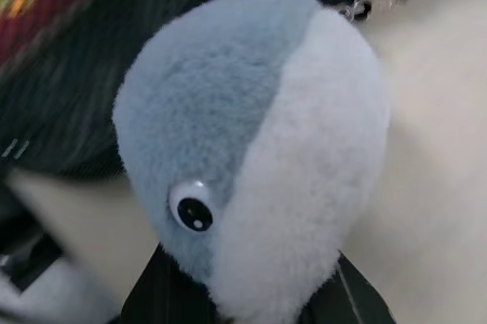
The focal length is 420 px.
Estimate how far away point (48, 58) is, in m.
0.140
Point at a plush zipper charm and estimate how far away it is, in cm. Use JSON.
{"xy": [258, 151], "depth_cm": 6.0}
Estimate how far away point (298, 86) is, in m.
0.060
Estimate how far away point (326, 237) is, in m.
0.061
